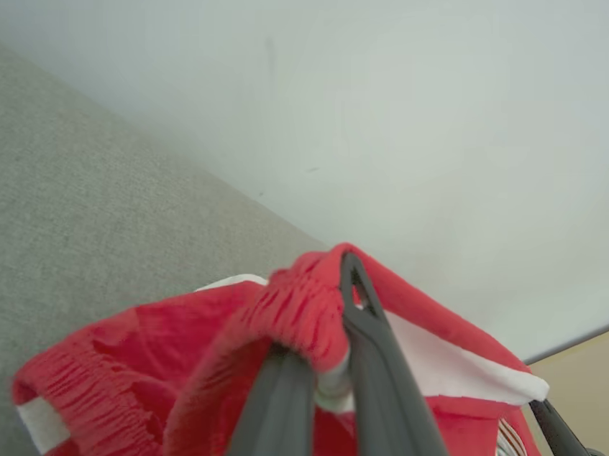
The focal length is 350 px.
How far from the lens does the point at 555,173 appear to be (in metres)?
0.600

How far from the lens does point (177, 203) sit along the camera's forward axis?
0.271 m

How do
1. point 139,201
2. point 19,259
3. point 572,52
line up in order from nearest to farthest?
point 19,259 < point 139,201 < point 572,52

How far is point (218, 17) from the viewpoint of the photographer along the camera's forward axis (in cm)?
38.7

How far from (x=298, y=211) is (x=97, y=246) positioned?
42.0cm

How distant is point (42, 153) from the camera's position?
21.0 cm

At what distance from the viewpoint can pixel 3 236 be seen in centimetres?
16.6

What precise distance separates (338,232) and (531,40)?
0.412 meters

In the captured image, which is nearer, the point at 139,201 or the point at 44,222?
the point at 44,222

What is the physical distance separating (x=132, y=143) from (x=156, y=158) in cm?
2.0

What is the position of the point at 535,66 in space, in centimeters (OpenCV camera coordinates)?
(32.0, -22.5, 45.5)

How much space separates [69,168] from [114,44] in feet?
0.854

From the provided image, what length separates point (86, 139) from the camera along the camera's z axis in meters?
0.244

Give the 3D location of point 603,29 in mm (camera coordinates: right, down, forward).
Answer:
(391, -260, 413)

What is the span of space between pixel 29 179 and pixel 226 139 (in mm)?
319

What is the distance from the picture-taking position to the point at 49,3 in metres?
0.362

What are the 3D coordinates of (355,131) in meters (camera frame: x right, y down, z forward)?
(0.073, -0.143, 0.506)

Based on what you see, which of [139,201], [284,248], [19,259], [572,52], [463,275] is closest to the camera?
[19,259]

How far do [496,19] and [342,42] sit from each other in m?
0.196

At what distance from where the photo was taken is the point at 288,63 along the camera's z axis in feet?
1.408

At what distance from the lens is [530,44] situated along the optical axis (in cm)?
43.3

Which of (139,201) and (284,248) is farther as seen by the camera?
(284,248)
